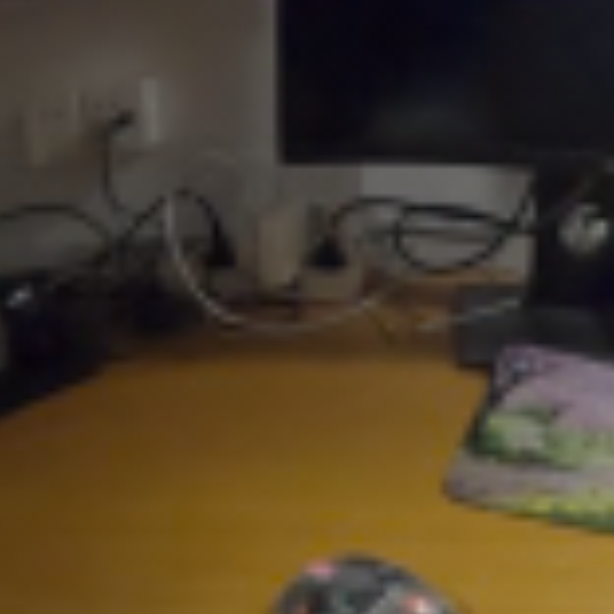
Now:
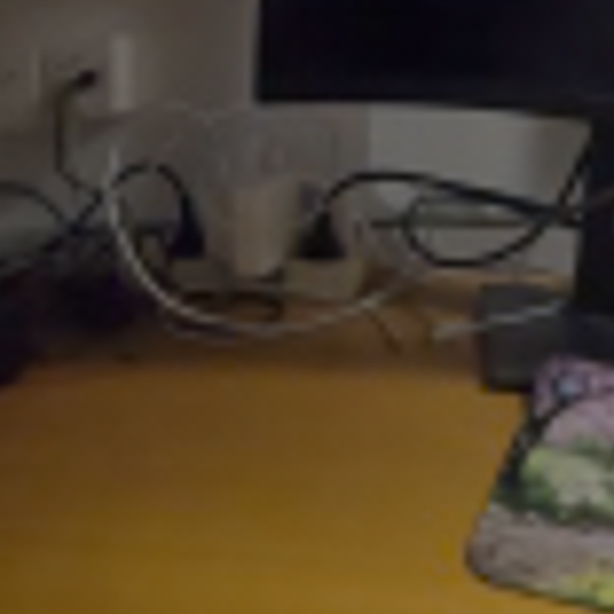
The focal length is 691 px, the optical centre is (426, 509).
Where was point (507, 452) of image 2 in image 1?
[473, 416]
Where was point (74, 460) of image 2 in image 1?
[160, 433]
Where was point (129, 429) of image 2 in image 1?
[197, 409]
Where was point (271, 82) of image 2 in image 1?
[292, 148]
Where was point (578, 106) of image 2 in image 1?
[525, 158]
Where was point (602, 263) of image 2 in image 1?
[553, 263]
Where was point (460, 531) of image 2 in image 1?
[437, 469]
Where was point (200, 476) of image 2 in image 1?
[257, 441]
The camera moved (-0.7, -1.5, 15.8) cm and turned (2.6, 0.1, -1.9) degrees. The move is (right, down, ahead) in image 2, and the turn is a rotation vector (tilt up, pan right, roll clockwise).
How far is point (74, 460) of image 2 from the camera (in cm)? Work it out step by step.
Same point in image 1: (160, 433)
Lens distortion: too large to triangulate
Depth ≈ 35.8 cm
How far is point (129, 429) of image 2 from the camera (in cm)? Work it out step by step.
Same point in image 1: (197, 409)
Lens distortion: too large to triangulate
Depth ≈ 38.8 cm
